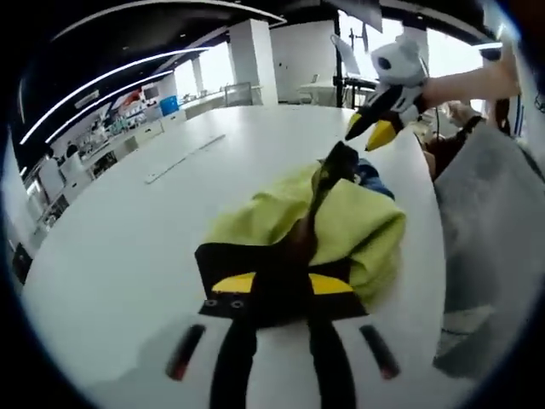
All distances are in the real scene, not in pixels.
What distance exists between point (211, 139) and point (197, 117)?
0.58 metres

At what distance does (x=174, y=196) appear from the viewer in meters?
0.30

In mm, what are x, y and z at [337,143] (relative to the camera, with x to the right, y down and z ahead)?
(65, -65, 191)

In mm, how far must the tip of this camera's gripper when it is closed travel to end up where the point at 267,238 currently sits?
40

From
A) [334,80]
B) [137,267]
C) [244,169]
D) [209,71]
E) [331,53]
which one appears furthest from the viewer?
[209,71]

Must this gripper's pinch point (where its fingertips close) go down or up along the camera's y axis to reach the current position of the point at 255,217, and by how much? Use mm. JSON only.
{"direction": "up", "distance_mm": 35}

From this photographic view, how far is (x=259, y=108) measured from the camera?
0.81 m

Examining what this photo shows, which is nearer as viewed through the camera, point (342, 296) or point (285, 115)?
point (342, 296)

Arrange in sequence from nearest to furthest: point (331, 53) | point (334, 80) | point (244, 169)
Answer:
1. point (244, 169)
2. point (334, 80)
3. point (331, 53)

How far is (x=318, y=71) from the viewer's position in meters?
3.87

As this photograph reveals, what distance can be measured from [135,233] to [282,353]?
28.6 cm

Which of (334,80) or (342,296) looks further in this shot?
(334,80)

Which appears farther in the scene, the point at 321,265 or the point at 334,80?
the point at 334,80

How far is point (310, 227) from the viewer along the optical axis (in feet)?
0.47

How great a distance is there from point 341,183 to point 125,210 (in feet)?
1.37

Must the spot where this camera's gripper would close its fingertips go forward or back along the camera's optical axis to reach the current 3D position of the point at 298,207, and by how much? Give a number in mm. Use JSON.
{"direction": "forward", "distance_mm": 41}

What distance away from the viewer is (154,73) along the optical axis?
4.41 m

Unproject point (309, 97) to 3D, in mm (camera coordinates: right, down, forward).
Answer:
(528, -1861, 2859)

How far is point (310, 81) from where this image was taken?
4.16 m

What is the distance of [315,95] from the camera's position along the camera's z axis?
2.33 m

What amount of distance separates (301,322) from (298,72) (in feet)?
17.91

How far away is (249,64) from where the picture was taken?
3.42 metres

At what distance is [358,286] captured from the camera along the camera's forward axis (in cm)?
11.6

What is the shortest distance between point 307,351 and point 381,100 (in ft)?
1.04

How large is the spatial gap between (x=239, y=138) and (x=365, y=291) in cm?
48.1

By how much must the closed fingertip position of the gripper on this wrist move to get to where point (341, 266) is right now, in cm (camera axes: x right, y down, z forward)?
(4.9, 0.0, 0.1)

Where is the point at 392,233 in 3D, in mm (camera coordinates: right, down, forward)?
(82, 24, 111)
